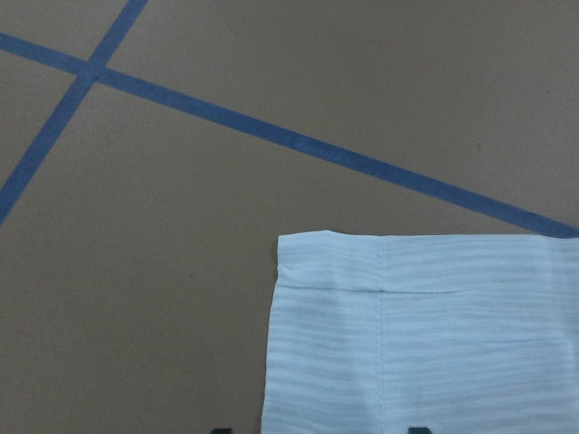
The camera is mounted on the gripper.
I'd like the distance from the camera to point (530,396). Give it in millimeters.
About 174 millimeters.
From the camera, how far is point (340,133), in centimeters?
I'd estimate 21.6 centimeters.
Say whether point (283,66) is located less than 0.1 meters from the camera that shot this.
No
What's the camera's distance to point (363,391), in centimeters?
17.1 centimeters, roughly.
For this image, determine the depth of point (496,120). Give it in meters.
Somewhere near 0.224 meters.
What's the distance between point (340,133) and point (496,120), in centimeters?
~8.5 centimeters
